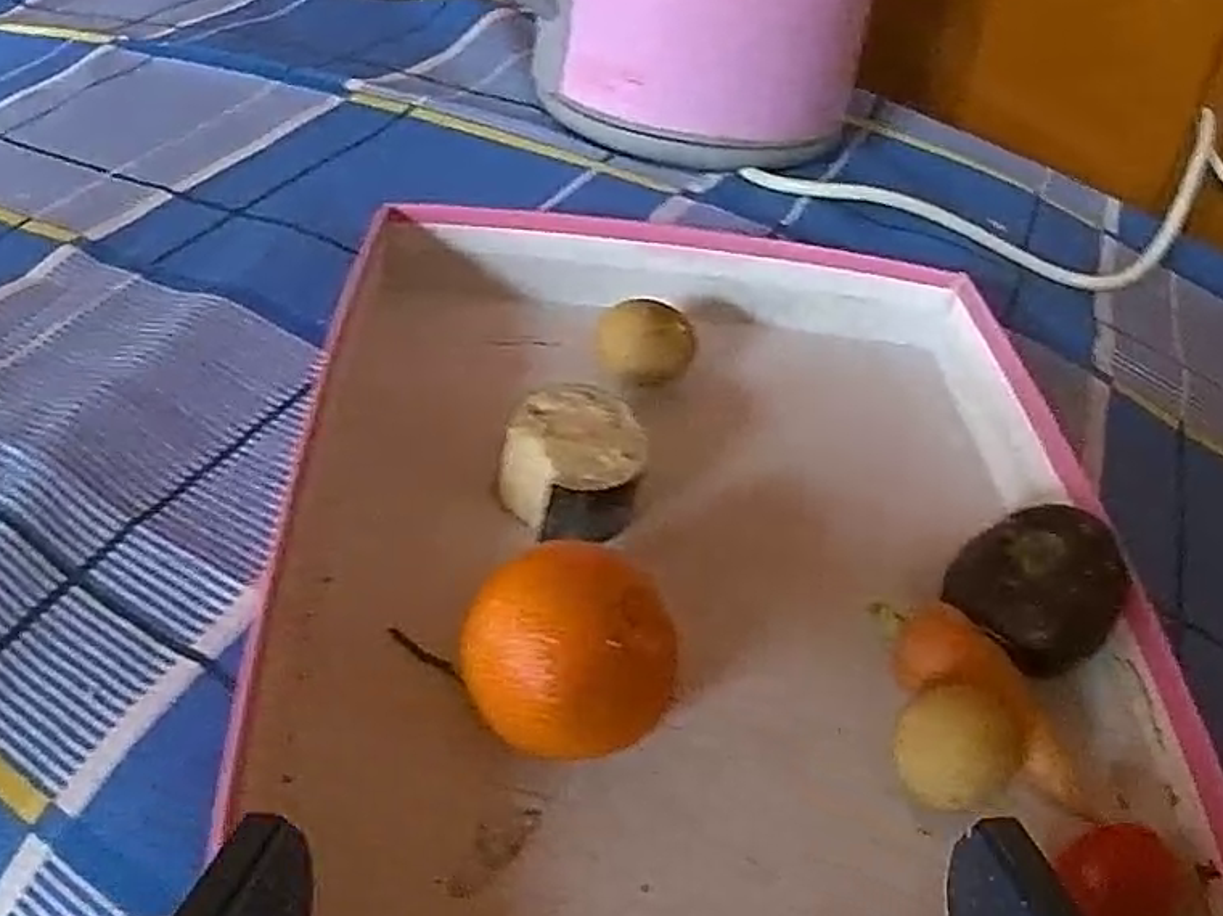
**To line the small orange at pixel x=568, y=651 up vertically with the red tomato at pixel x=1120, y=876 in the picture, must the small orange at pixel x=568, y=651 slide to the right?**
yes

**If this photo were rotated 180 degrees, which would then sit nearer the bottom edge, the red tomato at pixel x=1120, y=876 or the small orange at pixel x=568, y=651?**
the small orange

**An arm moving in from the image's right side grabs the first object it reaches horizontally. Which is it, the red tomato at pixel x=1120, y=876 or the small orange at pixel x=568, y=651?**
the red tomato

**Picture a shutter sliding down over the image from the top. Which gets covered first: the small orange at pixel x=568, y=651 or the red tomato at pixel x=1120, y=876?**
the small orange

